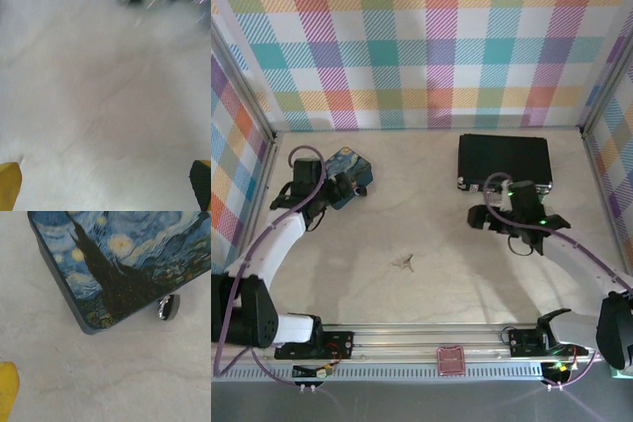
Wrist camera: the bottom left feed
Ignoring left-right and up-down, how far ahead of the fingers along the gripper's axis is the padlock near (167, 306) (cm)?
14.0 cm
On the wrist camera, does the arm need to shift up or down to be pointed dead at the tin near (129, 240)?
up
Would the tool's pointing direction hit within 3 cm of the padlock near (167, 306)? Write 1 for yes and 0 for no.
0
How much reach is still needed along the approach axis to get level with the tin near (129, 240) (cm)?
13.6 cm
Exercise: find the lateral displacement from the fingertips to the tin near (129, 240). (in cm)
0.3 cm right
